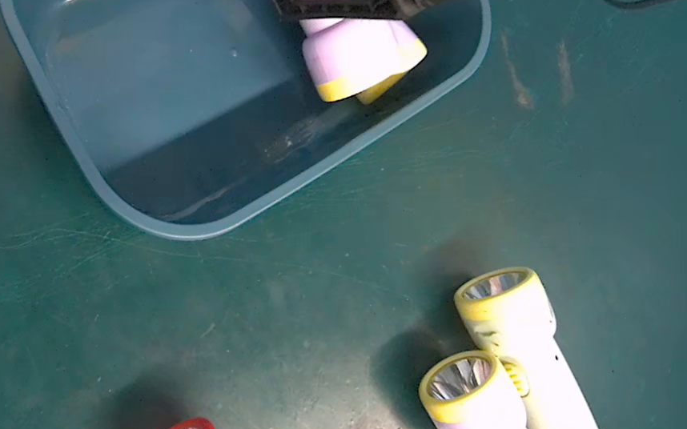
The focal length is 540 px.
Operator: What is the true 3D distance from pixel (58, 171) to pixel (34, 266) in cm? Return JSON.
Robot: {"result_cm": 4.6}
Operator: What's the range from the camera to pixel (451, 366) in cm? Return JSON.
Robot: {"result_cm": 33.6}
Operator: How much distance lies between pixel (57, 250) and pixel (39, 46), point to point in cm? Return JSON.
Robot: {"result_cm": 10.3}
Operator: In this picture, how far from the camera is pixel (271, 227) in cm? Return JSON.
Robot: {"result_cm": 30.8}
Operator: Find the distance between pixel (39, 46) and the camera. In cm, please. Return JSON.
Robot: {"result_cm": 25.0}
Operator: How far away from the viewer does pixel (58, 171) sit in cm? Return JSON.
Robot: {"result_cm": 25.1}
